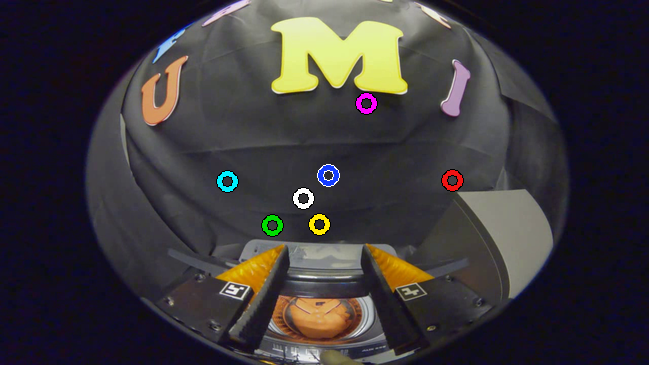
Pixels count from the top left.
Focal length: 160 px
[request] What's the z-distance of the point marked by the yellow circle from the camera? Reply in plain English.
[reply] Roughly 0.655 meters from the viewpoint.
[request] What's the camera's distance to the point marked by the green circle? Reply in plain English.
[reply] Maybe 0.645 meters.
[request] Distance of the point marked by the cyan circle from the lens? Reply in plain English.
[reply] Looks like 0.486 meters.
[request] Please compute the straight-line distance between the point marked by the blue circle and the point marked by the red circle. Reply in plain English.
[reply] approx 0.553 meters
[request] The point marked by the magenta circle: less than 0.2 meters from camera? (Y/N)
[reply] N
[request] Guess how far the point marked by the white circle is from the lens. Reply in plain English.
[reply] It's roughly 0.560 meters from the lens.
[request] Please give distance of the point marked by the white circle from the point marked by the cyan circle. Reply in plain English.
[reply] The distance is about 0.281 meters.
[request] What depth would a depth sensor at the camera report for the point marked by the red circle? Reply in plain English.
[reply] Approximately 0.572 meters.
